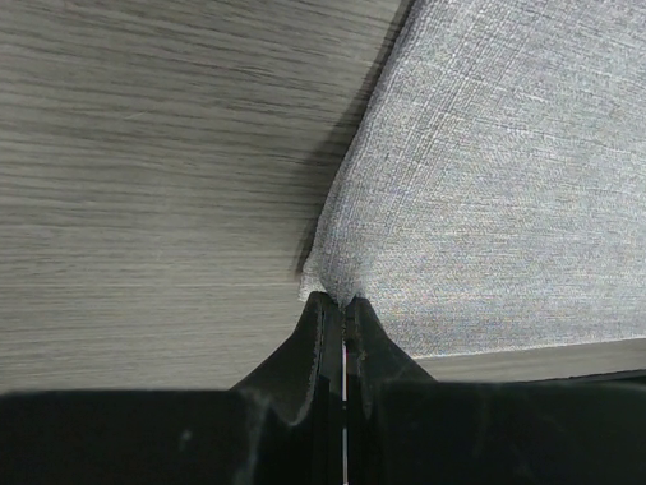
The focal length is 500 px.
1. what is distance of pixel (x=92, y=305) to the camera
Roughly 16.1 centimetres from the viewpoint.
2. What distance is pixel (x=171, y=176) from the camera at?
Roughly 12.8 centimetres.
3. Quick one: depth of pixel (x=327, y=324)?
That's 11.1 centimetres.
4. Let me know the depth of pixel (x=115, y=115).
Depth: 11.1 centimetres.
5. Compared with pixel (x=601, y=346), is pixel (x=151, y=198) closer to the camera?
Yep.
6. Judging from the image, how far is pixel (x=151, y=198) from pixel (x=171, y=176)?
I get 0.9 centimetres.
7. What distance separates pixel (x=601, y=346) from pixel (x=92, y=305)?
Looks like 29.2 centimetres.
